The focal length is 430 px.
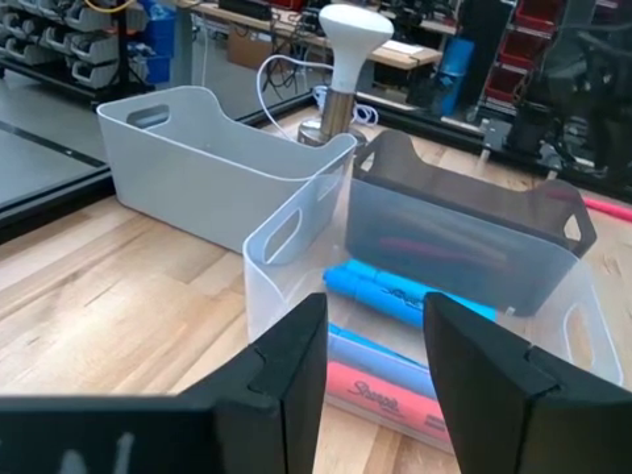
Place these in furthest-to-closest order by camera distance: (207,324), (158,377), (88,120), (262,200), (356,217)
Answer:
1. (88,120)
2. (356,217)
3. (262,200)
4. (207,324)
5. (158,377)

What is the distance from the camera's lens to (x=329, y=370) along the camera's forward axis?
0.243 metres

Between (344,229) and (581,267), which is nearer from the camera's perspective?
(581,267)

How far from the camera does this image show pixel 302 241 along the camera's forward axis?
1.116 ft

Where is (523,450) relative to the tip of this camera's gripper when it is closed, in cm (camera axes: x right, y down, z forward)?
(1.4, 1.1, -4.9)

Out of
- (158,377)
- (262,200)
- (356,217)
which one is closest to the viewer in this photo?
(158,377)

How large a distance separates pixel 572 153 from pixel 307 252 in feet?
1.790

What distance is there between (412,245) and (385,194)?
0.047 m

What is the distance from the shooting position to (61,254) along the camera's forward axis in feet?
1.049

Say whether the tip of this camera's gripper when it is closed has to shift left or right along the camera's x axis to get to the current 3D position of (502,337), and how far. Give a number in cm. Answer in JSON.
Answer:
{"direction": "right", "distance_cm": 1.8}

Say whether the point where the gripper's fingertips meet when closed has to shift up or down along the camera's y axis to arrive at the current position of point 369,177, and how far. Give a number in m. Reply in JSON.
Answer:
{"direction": "up", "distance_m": 0.068}

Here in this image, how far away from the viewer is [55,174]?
2169 millimetres

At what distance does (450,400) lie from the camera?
3.39 inches

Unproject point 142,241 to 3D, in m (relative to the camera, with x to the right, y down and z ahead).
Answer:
(-0.138, 0.004, 0.349)

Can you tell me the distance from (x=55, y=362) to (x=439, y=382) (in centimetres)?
22.9

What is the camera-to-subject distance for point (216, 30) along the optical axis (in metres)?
3.660

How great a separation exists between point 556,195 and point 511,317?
5.36 inches

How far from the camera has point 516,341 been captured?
0.074 m

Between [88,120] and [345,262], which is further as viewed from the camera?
[88,120]

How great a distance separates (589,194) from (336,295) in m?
0.520

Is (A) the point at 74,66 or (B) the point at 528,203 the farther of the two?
(A) the point at 74,66

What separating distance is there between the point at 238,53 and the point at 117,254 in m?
3.708

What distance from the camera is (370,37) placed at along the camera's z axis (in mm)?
505

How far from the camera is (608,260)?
462 millimetres

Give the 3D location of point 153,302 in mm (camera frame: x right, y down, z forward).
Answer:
(-109, 44, 292)

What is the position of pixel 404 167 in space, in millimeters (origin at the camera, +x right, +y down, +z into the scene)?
(95, -74, 451)

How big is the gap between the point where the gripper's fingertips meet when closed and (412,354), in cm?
19.6
